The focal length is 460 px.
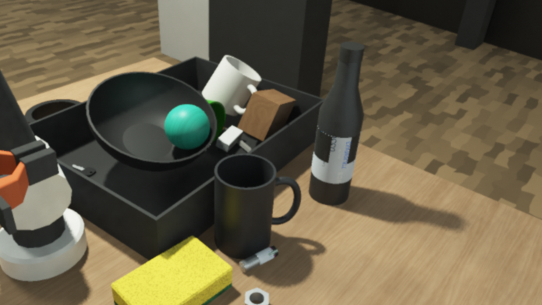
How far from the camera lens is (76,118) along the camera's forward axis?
2.416 ft

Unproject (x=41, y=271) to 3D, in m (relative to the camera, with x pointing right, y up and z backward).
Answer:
(-0.259, -0.135, -0.517)

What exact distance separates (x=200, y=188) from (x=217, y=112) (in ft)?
0.84

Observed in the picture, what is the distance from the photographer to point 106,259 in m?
0.56

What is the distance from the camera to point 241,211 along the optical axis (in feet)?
1.76

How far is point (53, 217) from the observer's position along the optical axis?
50.0 cm

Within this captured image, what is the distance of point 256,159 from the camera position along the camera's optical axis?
0.58m

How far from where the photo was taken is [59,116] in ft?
2.32

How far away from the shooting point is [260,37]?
83.56 inches

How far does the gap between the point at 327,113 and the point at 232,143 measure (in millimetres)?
215

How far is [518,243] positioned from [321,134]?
0.30m

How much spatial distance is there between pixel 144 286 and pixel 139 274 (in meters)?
0.02

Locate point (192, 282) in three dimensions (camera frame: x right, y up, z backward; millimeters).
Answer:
(-85, -141, -501)

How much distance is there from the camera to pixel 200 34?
253.9cm

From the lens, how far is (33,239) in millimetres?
515

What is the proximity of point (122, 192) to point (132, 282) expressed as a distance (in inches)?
7.93

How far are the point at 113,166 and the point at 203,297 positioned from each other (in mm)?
307

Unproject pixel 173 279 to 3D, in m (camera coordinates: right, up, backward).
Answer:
(-0.106, -0.138, -0.503)
